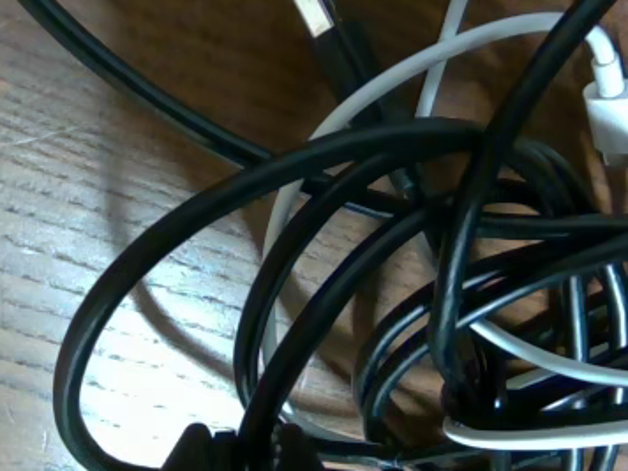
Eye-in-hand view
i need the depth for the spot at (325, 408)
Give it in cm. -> Around 14.8 centimetres
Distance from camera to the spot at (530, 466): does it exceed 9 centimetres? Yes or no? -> Yes
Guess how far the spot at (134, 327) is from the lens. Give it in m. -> Around 0.131 metres
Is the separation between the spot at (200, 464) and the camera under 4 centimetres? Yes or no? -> No
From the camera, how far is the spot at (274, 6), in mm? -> Around 113 millimetres
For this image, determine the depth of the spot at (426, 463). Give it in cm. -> Around 14.5 centimetres
